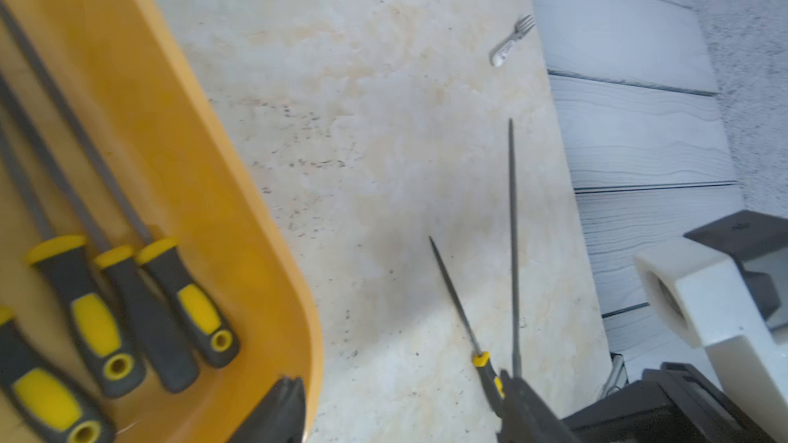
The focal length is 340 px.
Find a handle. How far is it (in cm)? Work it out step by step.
Position in the image: (209, 330)
Opposite edges: (152, 244), (230, 361)
Span in the image = √((230 - 152)² + (361 - 244)²) = 141 px
True span ≈ 5.9 cm
Depth = focal length × true span / span in the image = 340 × 5.9 / 141 = 14.2 cm
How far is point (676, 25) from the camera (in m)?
0.557
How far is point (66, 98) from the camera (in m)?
0.143
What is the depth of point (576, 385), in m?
0.492
